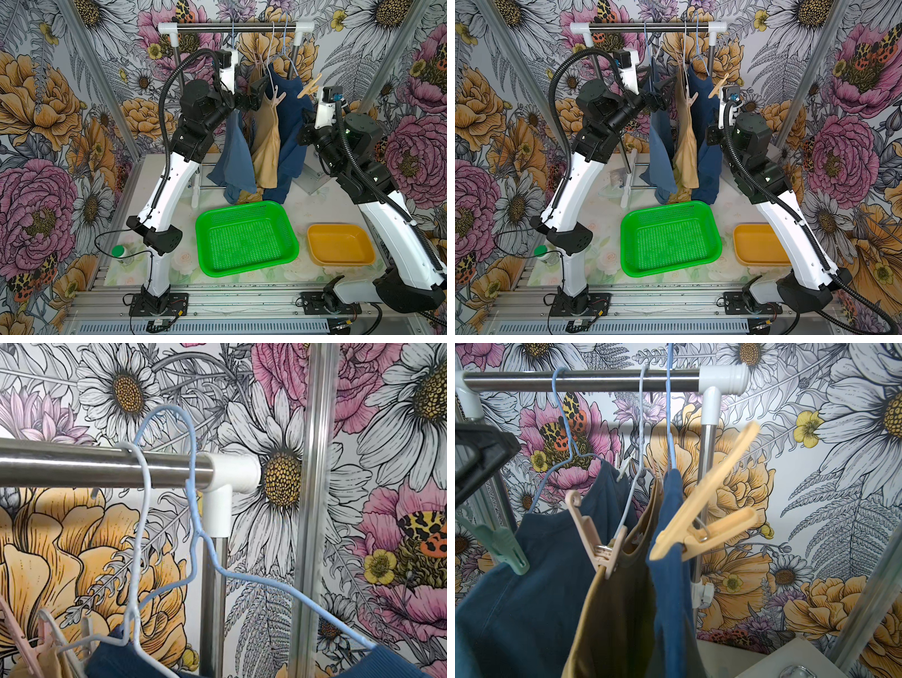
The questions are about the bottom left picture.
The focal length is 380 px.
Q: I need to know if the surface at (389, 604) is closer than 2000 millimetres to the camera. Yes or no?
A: Yes
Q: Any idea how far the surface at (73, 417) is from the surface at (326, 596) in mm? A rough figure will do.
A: 554 millimetres
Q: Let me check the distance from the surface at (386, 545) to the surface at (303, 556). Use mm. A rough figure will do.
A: 157 millimetres
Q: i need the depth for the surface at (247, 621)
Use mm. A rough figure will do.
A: 671 millimetres
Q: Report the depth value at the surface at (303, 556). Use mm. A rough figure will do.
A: 756 millimetres
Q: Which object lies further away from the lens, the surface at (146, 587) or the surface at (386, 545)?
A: The surface at (386, 545)
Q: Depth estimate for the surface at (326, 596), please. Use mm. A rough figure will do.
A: 749 millimetres
